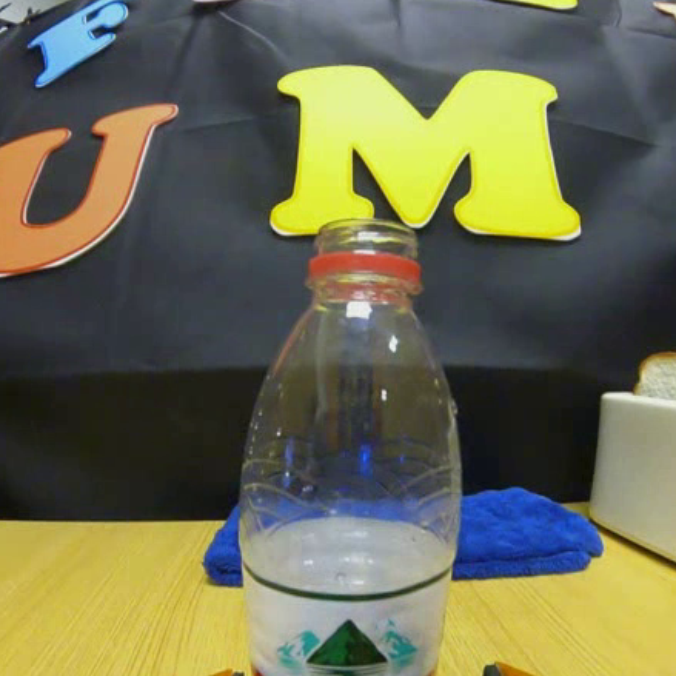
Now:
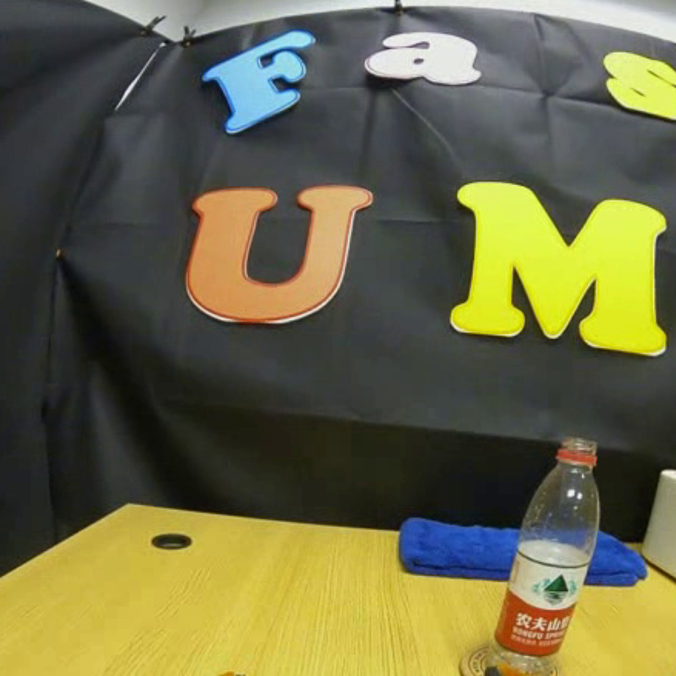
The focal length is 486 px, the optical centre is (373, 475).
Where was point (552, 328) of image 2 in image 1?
[414, 215]
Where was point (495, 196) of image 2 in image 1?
[325, 79]
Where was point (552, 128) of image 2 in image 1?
[403, 17]
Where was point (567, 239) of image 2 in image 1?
[425, 112]
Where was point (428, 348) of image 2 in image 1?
[244, 264]
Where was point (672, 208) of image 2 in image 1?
[563, 80]
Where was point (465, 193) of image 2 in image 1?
[288, 81]
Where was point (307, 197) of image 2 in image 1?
[102, 125]
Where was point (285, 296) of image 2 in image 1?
[64, 233]
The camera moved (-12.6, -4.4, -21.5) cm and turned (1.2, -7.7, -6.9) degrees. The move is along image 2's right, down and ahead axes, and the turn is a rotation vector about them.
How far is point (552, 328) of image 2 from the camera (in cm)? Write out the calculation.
Same point in image 1: (414, 215)
Lens distortion: too large to triangulate
Estimated depth: about 65.7 cm
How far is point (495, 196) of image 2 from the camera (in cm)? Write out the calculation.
Same point in image 1: (325, 79)
Lens distortion: too large to triangulate
Estimated depth: about 62.9 cm
